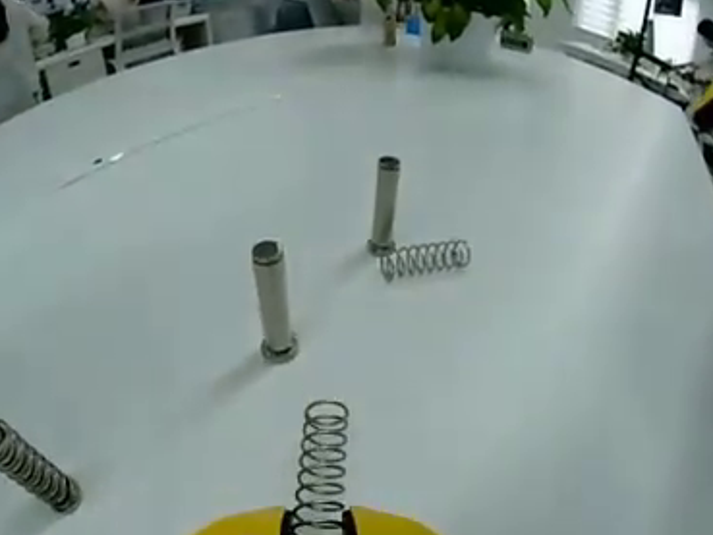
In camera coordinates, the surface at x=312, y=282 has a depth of 0.22m.
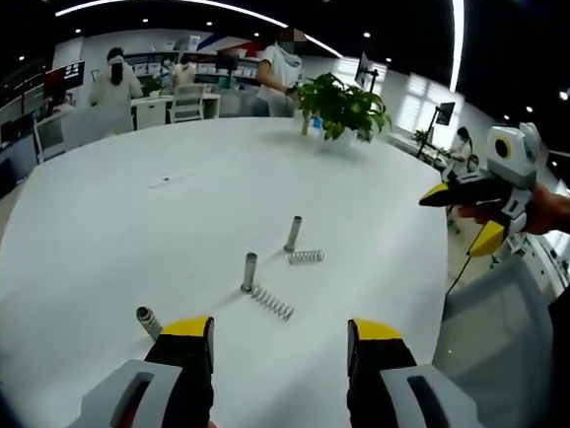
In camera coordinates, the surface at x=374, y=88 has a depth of 4.61m.
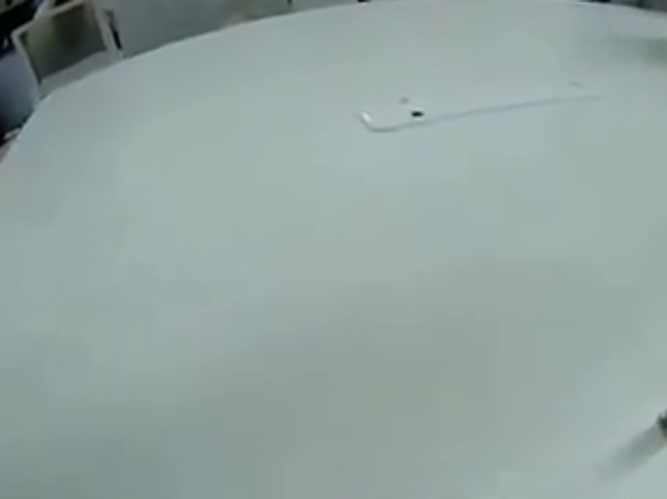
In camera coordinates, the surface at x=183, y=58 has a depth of 0.68m.
